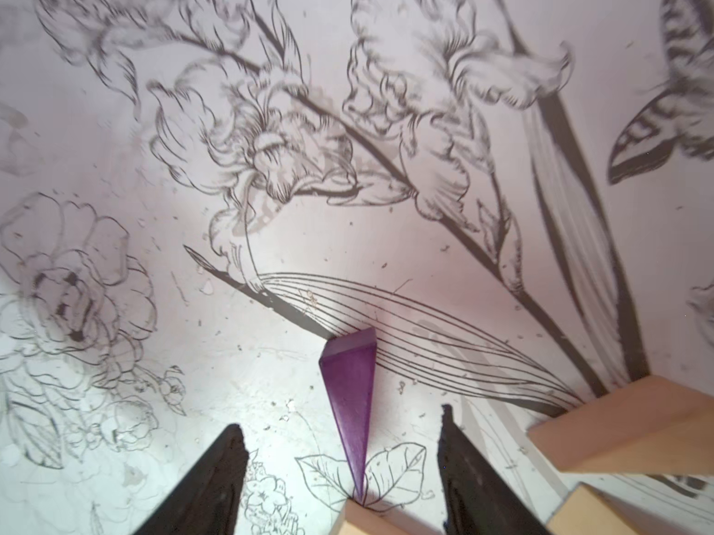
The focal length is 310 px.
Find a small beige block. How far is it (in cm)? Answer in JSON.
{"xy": [648, 429], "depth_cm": 12.3}
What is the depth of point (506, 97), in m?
0.15
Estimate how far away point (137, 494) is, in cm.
16.8
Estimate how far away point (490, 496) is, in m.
0.07
